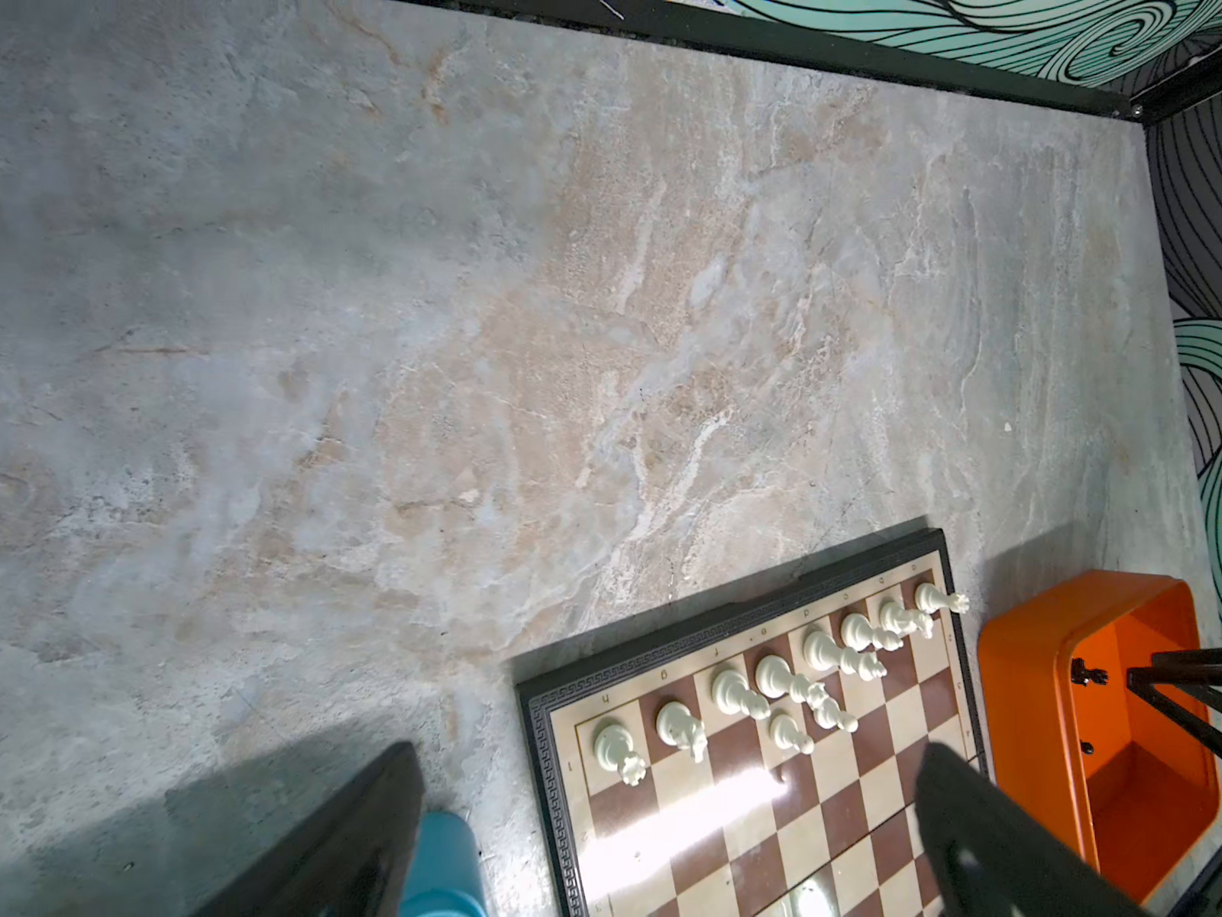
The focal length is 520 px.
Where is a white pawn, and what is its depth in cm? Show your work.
Pixel: (614, 750)
Edges: (599, 733), (643, 777)
Apparent size = √((643 − 599)² + (777 − 733)²) = 62 px
Real size ≈ 2.8 cm
Distance = focal length × real size / apparent size = 520 × 2.8 / 62 = 23.5 cm
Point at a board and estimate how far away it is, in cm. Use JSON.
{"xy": [767, 829], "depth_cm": 27.6}
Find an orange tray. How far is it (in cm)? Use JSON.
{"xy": [1129, 800], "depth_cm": 43.9}
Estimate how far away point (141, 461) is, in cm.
18.8
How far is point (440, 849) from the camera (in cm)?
20.0
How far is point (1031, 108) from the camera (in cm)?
45.3
